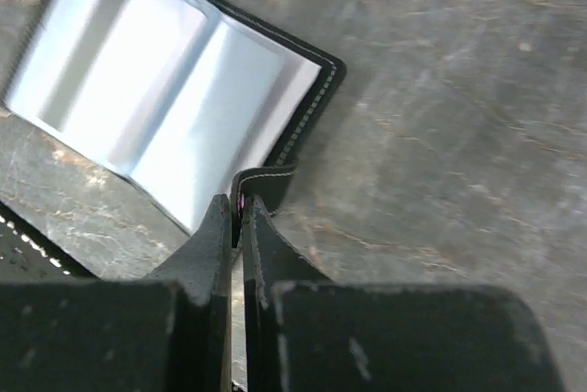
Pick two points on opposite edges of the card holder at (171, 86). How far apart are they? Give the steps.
Physical span ~ 15.1 cm
Edge pixels: (36, 21), (294, 163)
Span in pixels = sqrt((294 - 36)**2 + (163 - 21)**2) = 294 px
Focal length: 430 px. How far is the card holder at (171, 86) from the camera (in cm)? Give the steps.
Depth = focal length * physical span / span in pixels = 430 * 15.1 / 294 = 22.1 cm
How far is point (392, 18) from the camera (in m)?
0.20
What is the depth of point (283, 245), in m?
0.10
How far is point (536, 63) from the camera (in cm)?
19.4
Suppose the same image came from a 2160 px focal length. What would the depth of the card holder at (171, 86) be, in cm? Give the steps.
Depth = focal length * physical span / span in pixels = 2160 * 15.1 / 294 = 110.9 cm
